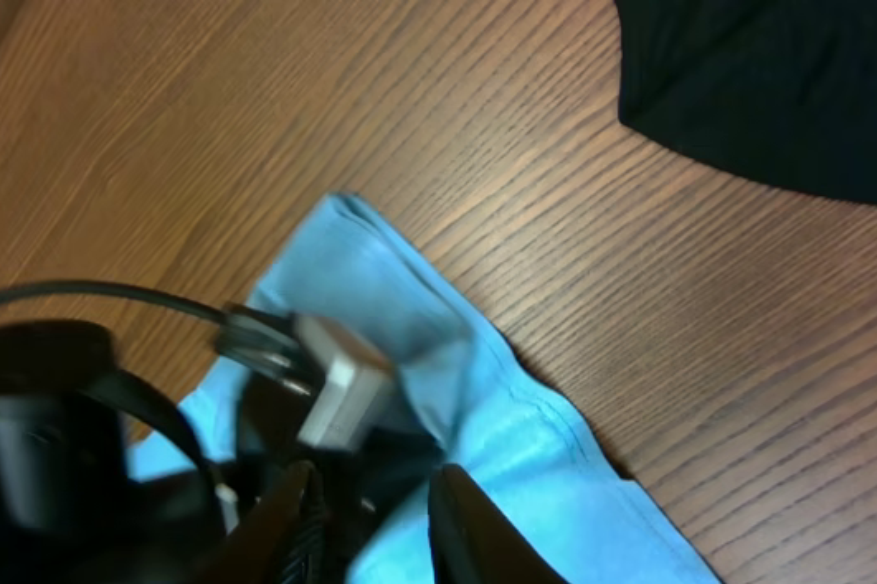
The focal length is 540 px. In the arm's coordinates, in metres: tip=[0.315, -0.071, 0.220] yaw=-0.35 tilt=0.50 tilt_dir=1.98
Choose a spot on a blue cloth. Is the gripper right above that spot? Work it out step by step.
Blue cloth: at (350, 274)
Spot straight below the gripper: (514, 329)
Offset right in the image ≈ -0.102 m
Offset up in the image ≈ 0.030 m
Image right, in the arm's axes = (cos(yaw), sin(yaw)) = (cos(-0.35), sin(-0.35)) = (0.939, -0.343)
Image up, in the arm's axes = (-sin(yaw), cos(yaw)) = (0.343, 0.939)
Move = offset right × image right + offset up × image up = -0.102 × (0.939, -0.343) + 0.030 × (0.343, 0.939) = (-0.085, 0.063) m
Target = tip + move = (0.315, -0.071) + (-0.085, 0.063) = (0.230, -0.008) m
Distance to move = √((-0.085)² + 0.063²) = 0.106 m
Lined up (within 0.02 m)? 0.106 ≥ 0.02, so no
